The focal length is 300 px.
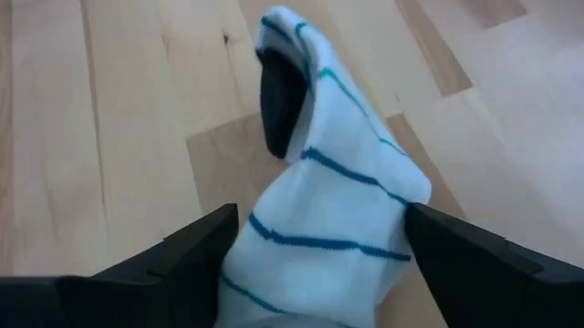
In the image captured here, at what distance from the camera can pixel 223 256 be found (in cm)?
8.9

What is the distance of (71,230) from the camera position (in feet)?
0.430

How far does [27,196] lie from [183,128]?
8.0 cm

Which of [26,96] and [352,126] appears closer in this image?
[352,126]

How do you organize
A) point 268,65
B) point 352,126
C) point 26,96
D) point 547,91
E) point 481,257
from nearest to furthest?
point 481,257 → point 352,126 → point 268,65 → point 547,91 → point 26,96

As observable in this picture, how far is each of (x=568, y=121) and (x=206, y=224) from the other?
153 millimetres

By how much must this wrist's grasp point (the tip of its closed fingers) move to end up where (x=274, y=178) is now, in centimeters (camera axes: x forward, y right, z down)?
(2.0, -1.9, -1.4)

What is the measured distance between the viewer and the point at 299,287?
0.079 metres

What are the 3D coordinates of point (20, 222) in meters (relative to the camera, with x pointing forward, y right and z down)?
(0.135, -0.126, 0.026)

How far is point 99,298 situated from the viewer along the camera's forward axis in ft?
0.143

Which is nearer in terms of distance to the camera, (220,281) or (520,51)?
(220,281)

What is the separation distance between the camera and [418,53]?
0.470 ft

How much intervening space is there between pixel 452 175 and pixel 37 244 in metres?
0.183

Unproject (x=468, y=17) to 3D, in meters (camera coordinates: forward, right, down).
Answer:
(0.147, 0.087, -0.075)

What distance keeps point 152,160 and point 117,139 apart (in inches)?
0.93

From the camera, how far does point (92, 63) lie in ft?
0.530

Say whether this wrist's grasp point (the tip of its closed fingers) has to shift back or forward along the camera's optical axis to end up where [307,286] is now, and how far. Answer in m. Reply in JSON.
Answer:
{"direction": "back", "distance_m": 0.030}

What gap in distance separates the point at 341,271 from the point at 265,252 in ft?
0.074

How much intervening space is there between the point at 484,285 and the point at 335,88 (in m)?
0.063

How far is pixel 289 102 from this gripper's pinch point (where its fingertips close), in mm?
45

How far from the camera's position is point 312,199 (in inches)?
3.19

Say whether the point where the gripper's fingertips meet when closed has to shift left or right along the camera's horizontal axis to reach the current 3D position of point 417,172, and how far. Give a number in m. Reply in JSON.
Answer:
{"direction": "right", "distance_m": 0.037}

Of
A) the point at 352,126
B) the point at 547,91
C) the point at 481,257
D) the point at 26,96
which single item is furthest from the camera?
the point at 26,96

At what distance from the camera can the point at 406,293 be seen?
0.362ft

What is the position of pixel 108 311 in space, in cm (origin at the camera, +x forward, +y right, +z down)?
(4.5, -2.9, 2.2)

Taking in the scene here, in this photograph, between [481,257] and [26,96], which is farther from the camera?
[26,96]

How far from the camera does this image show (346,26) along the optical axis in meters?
0.153
